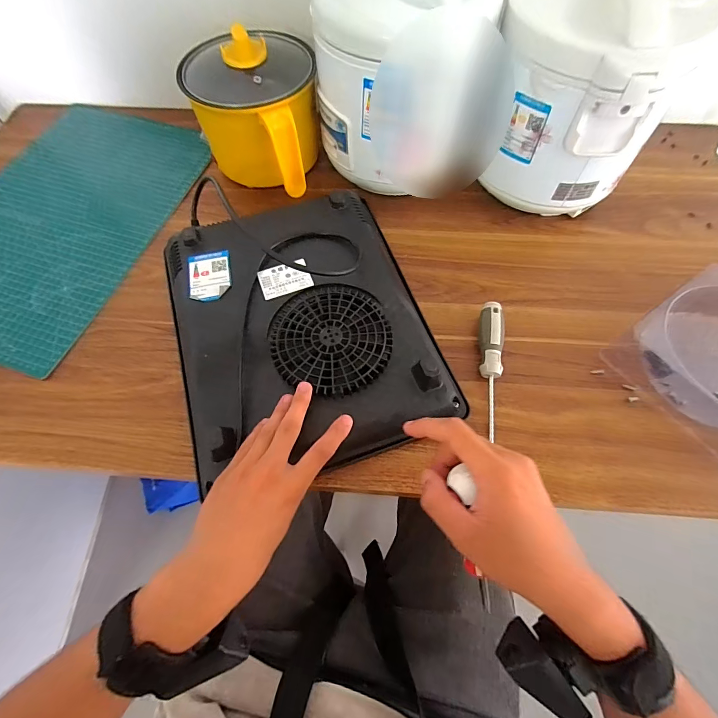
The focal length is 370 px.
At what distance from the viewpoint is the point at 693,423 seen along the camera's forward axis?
382 millimetres

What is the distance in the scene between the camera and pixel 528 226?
1.736 ft

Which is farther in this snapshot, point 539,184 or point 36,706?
point 539,184

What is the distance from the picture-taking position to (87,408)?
41.1 cm

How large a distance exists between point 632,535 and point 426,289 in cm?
138.8

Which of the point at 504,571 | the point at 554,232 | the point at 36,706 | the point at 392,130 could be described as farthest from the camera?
the point at 554,232

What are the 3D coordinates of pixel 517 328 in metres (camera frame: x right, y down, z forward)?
(0.189, -0.037, 0.447)

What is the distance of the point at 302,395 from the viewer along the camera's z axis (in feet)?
1.139

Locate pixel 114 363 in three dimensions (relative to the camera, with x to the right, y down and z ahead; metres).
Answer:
(-0.282, 0.005, 0.433)

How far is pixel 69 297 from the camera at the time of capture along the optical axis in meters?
0.476

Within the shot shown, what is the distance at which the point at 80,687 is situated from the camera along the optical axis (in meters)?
0.267

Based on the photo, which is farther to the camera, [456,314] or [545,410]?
[456,314]

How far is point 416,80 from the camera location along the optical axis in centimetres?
40.9

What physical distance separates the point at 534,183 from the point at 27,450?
65.7 centimetres

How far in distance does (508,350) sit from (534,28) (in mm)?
339

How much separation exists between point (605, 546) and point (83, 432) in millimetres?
1627

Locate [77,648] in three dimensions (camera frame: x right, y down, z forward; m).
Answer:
(-0.204, 0.210, 0.272)

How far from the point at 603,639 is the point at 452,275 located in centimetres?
38.3

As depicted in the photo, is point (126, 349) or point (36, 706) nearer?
point (36, 706)

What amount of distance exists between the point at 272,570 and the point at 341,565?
0.138m

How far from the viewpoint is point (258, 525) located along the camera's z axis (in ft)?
0.908

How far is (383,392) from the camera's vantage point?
14.60 inches

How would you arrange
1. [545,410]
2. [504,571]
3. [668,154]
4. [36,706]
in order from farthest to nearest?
[668,154]
[545,410]
[36,706]
[504,571]
